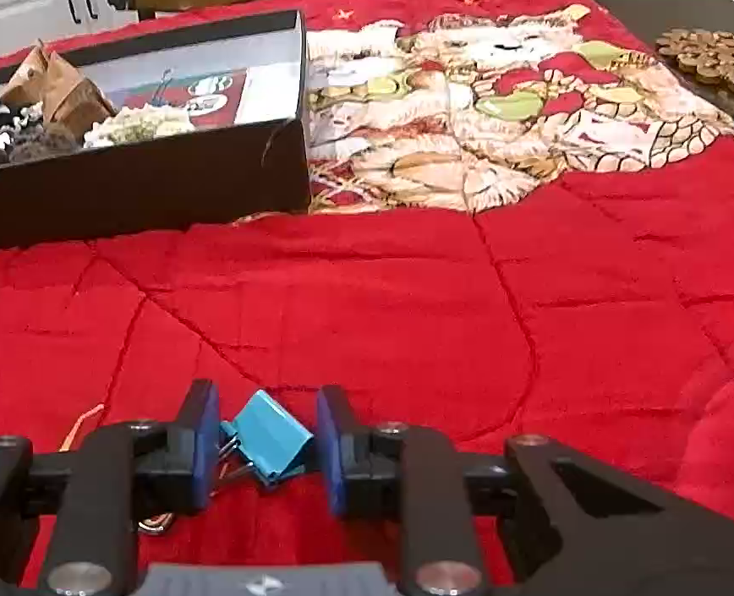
Query: Looking at this photo, what's the depth of the spot at pixel x=347, y=102?
Result: Estimated at 36.4 centimetres.
Query: Tell me the distance from the viewpoint to the spot at pixel x=710, y=330.
Result: Maybe 18.5 centimetres.
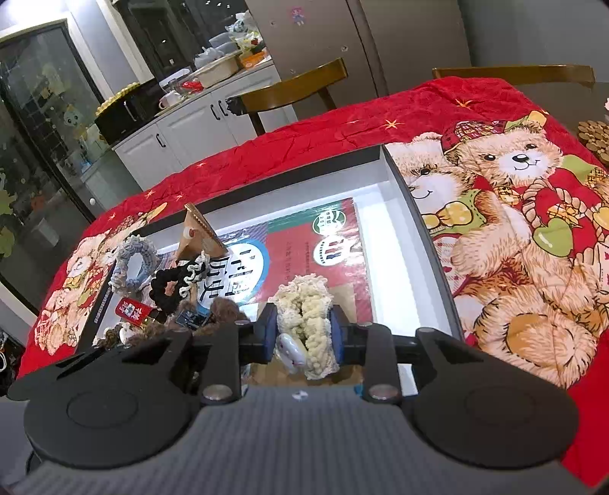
Query: Looking at this photo, what's the depth of the spot at pixel x=416, y=281?
Result: Estimated at 17.2 centimetres.
Query: Tell me the distance from the viewpoint to the spot at pixel x=157, y=410.
Result: Maybe 4.5 centimetres.
